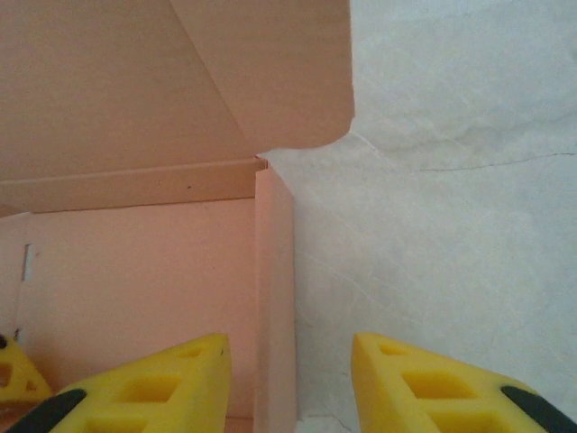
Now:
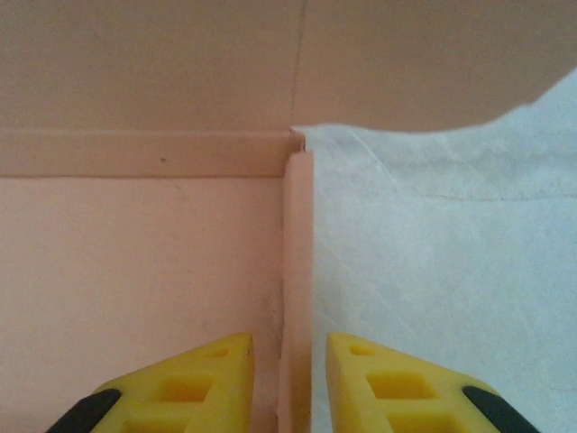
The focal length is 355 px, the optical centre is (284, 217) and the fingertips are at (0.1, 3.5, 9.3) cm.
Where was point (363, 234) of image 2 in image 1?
[370, 209]
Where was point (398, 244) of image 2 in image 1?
[401, 213]
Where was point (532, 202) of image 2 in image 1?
[521, 164]
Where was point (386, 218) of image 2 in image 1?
[387, 193]
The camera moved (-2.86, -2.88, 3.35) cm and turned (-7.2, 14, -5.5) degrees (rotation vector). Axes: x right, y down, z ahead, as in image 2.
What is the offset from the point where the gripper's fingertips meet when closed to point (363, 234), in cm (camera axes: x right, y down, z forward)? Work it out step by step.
In image 1: (370, 209)
Lens distortion: small
Corrected for the turn = (370, 209) rotated by (7.2, -14, 5.5) degrees = (285, 169)
Shift in x = 285 - 363 = -78 px
Pixels from centre = 285 - 284 = 1 px
Depth = (focal length · move right - pixels from centre · move ahead) / shift = (355 · (-2.86) - 1 · 3.35) / (-78) = (-1015.3 - 3.35) / (-78) = -1018.65 / (-78) = 13.1 cm
Right of the camera = (x - centre x) · depth / focal length = (363 - 284) · 13.1 / 355 = 2.9 cm
Down from the camera = (y - centre y) · depth / focal length = (234 - 217) · 13.1 / 355 = 0.6 cm
From the fingertips = (right, down, depth) - fingertips = (2.9, 0.6, 13.1) - (0.1, 3.5, 9.3) = (2.8, -2.9, 3.8) cm
Between the fingers? no
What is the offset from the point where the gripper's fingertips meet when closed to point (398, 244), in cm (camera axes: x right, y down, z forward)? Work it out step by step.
In image 1: (401, 213)
Lens distortion: small
Corrected for the turn = (401, 213) rotated by (7.2, -14, 5.5) degrees = (313, 176)
Shift in x = 313 - 398 = -85 px
Pixels from centre = 313 - 284 = 29 px
Depth = (focal length · move right - pixels from centre · move ahead) / shift = (355 · (-2.86) - 29 · 3.35) / (-85) = (-1015.3 - 97.15) / (-85) = -1112.45 / (-85) = 13.1 cm
Right of the camera = (x - centre x) · depth / focal length = (398 - 284) · 13.1 / 355 = 4.2 cm
Down from the camera = (y - centre y) · depth / focal length = (244 - 217) · 13.1 / 355 = 1.0 cm
From the fingertips = (right, down, depth) - fingertips = (4.2, 1.0, 13.1) - (0.1, 3.5, 9.3) = (4.1, -2.5, 3.8) cm
Between the fingers? no
